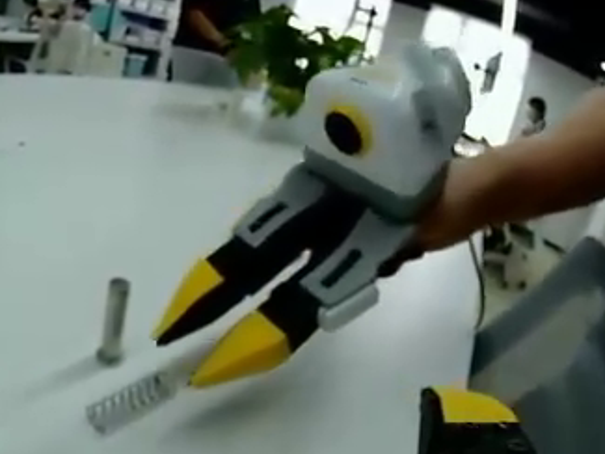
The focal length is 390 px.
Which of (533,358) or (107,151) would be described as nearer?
(533,358)

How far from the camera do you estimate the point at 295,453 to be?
0.660 ft

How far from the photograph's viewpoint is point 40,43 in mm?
2093

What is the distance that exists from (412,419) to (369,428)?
42 millimetres

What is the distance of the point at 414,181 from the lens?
0.18m

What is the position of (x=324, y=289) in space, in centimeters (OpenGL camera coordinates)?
(1.1, -2.9, -18.6)

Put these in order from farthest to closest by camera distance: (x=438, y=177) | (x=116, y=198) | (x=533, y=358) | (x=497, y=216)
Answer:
(x=116, y=198) > (x=533, y=358) > (x=497, y=216) > (x=438, y=177)

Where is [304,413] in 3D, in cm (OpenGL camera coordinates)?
(0.6, -11.8, -23.2)

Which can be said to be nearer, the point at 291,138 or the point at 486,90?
the point at 291,138

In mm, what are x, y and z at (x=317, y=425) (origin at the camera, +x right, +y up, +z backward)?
(15, -123, -226)

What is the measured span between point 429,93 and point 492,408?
0.13 metres

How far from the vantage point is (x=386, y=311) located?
380 millimetres

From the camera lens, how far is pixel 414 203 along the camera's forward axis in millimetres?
190

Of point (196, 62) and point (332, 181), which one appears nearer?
point (332, 181)

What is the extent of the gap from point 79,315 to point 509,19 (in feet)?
15.95

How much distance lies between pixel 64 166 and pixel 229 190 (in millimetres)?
225

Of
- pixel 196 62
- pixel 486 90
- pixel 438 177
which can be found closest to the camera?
pixel 438 177

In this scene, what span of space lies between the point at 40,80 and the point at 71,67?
193.0cm

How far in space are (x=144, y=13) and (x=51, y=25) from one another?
276.1 cm

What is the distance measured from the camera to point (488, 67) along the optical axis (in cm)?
265.0

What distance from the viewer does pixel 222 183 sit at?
0.55m

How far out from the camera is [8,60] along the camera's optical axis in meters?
2.16

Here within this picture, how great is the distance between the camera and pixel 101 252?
30.1 cm
